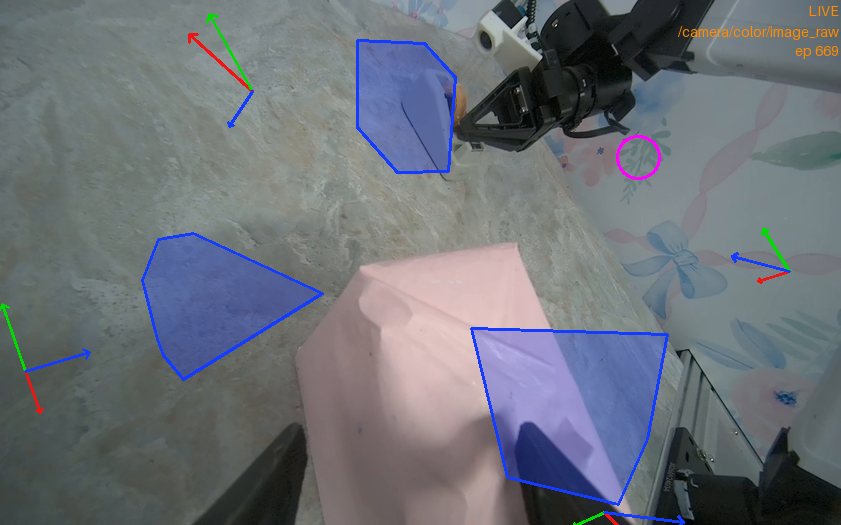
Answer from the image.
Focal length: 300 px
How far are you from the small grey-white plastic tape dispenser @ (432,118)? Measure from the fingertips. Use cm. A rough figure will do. approximately 33 cm
